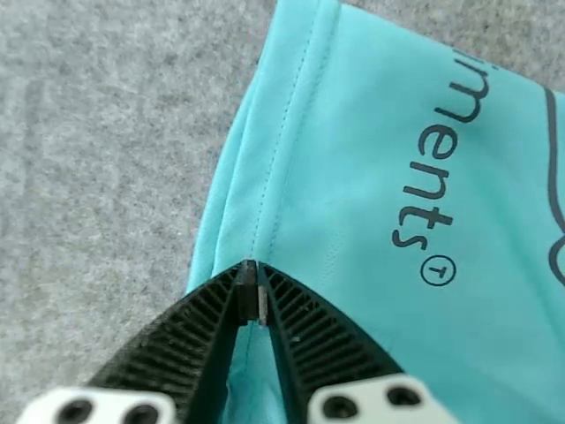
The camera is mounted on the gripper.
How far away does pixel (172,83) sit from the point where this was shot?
5.4 inches
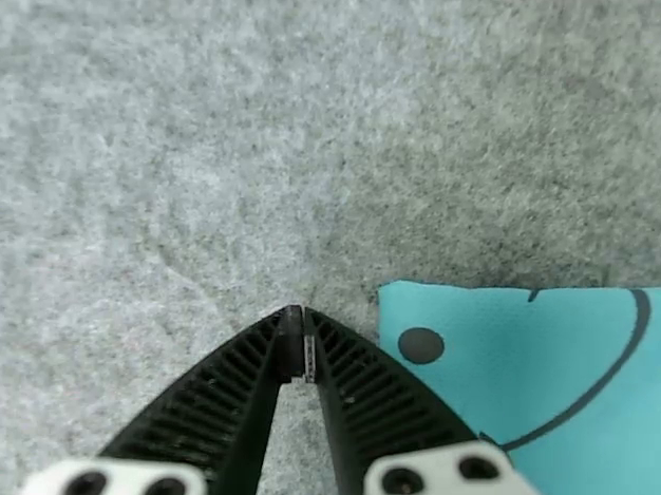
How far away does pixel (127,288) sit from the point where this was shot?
5.0 inches
